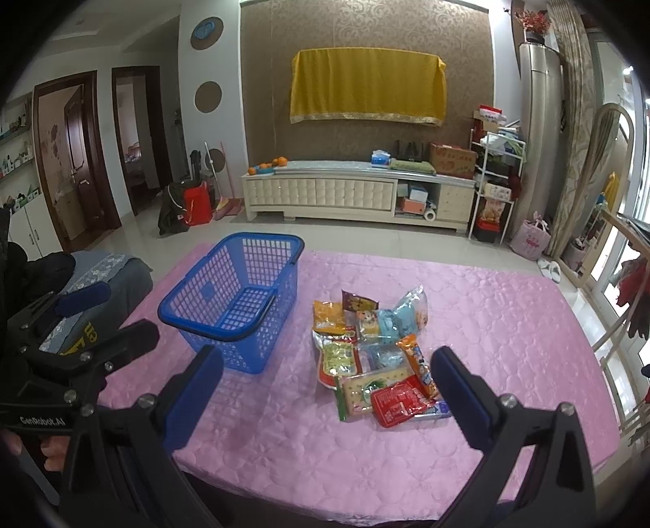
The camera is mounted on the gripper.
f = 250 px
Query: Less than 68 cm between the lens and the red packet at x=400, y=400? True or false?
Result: True
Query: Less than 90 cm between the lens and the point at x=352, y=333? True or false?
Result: True
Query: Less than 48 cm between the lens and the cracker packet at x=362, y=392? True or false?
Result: True
